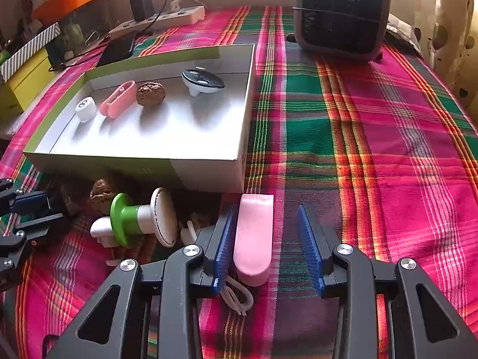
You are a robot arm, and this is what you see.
From the image, the width of the pink clip at [254, 235] is estimated at 2 cm.
